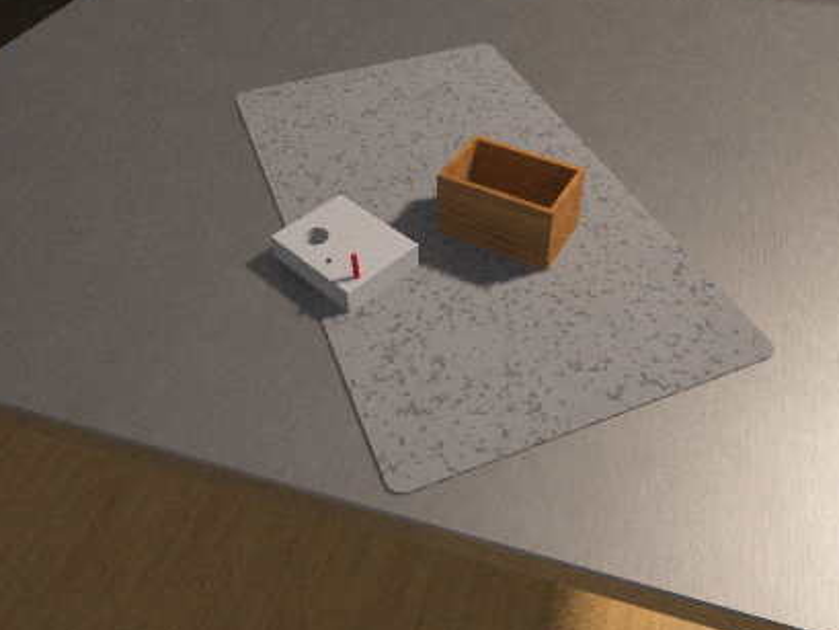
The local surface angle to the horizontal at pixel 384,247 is 0°.
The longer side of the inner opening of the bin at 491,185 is 9.0 centimetres.
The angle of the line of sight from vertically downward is 43°.
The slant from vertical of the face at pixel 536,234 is 0°.
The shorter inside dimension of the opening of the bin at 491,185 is 5.4 centimetres.
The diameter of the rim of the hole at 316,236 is 2.0 centimetres.
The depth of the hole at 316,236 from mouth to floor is 1.5 centimetres.
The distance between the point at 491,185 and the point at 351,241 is 13.7 centimetres.
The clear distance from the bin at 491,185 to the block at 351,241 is 3.9 centimetres.
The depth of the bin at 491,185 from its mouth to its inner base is 5.3 centimetres.
